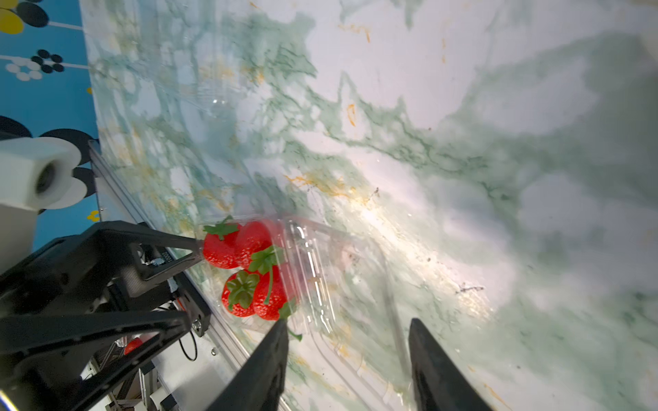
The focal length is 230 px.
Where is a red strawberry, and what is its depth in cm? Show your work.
Position in the image: (254, 240)
Edge pixels: (239, 231), (258, 251)
Size in the image = √((258 − 239)² + (251 − 231)²) = 28 px
Actual size ≈ 2.3 cm
Distance from the camera = focal length × actual size ÷ size in the image = 230 × 2.3 ÷ 28 = 18.9 cm
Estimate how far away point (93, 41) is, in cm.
30.7
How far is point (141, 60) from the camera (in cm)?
24.6
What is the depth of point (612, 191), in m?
0.089
